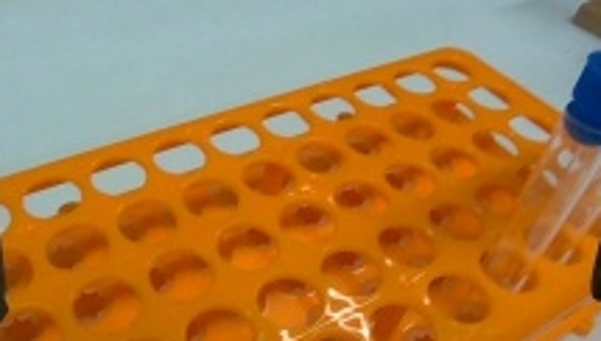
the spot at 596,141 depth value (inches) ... 6.2
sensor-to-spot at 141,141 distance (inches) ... 8.3
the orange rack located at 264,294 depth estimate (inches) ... 7.0
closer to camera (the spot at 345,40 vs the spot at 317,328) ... spot at 317,328
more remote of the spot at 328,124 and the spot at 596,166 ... spot at 328,124
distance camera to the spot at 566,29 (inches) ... 17.0
